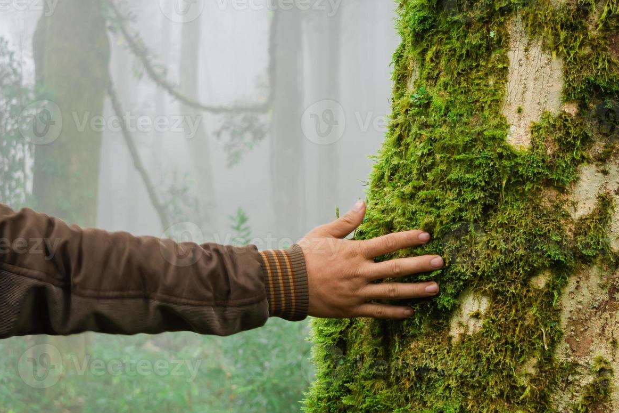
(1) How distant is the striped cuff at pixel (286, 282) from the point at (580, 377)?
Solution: 15.8 in
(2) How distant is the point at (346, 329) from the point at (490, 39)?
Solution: 17.3 in
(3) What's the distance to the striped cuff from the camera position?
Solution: 34.7 in
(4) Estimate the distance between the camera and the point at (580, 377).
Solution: 33.2 in
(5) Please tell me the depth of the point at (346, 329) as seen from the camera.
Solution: 36.5 in
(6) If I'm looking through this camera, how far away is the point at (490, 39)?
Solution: 34.2 in
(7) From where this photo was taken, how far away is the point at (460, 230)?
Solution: 34.3 in
